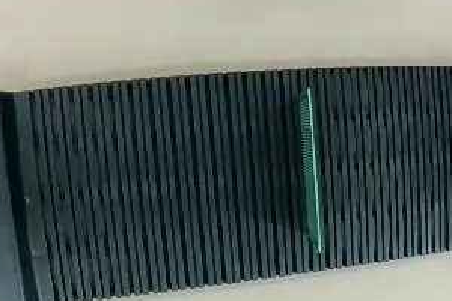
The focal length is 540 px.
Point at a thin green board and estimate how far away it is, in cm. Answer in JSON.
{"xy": [305, 104], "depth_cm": 40.5}
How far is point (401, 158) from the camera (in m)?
0.472
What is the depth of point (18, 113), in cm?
40.4
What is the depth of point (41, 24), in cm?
42.3
